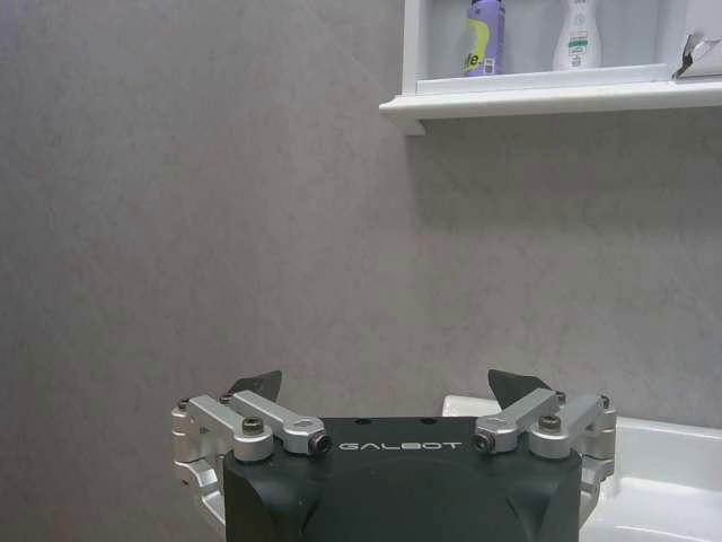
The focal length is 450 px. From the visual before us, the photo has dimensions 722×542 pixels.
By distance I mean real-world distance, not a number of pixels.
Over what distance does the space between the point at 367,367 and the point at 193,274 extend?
0.339 metres

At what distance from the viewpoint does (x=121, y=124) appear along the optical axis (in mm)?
768

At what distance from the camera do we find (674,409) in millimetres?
550

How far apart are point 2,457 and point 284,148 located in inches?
37.06

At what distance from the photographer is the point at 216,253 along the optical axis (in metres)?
0.737

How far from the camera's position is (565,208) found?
56.3cm

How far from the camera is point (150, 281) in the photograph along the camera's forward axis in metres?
0.786

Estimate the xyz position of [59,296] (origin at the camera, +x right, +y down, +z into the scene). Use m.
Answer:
(-0.594, 0.038, 0.858)

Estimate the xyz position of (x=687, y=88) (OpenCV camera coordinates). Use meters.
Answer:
(0.307, -0.178, 0.414)

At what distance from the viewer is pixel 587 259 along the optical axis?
0.561m

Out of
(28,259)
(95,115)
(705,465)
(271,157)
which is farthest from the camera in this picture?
(28,259)

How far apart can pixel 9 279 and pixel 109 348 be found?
0.920 feet

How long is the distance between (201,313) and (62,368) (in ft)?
1.198

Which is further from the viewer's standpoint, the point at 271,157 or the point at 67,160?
the point at 67,160

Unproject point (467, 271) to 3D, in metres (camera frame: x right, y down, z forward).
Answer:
(0.144, -0.007, 0.610)

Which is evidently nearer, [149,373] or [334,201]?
[334,201]

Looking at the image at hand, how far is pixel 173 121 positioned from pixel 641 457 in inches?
33.09

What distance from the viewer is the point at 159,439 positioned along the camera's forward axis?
2.703 feet

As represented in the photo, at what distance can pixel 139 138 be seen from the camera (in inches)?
29.92

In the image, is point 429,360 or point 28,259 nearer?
point 429,360

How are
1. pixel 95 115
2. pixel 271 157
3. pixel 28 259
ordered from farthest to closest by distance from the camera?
pixel 28 259, pixel 95 115, pixel 271 157

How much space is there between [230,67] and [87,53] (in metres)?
0.296

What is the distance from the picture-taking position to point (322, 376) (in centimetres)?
70.2
